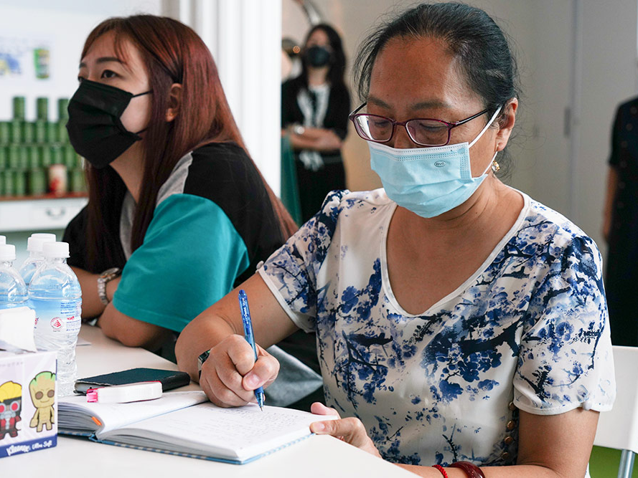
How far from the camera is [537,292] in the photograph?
3.57 feet

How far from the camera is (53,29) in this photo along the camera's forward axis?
402cm

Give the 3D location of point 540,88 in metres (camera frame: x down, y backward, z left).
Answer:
(-0.92, -4.43, -1.35)

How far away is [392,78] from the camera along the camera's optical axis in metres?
1.13

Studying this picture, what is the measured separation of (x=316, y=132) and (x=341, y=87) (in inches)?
11.9

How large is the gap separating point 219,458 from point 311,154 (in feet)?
11.6

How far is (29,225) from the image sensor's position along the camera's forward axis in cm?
381

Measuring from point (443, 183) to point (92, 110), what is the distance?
0.96 m

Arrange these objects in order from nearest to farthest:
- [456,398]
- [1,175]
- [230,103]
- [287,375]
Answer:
[456,398]
[287,375]
[230,103]
[1,175]

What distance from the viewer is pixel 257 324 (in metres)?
1.32

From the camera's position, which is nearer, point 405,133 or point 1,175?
point 405,133

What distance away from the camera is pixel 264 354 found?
1.07 m

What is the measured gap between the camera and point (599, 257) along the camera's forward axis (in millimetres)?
1117

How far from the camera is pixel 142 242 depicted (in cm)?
173

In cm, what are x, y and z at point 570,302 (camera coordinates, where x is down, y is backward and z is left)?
(9, -105, -36)

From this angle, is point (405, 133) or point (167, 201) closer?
point (405, 133)

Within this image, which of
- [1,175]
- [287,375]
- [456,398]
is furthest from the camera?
[1,175]

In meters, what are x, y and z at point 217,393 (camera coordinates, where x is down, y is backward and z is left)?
(0.22, -1.01, 0.14)

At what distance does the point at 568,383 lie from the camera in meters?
1.02

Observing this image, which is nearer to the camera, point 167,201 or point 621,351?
point 621,351

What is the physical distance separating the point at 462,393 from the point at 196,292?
0.63 meters

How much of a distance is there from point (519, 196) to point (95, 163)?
1069 millimetres

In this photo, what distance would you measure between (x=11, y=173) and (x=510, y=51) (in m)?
3.28
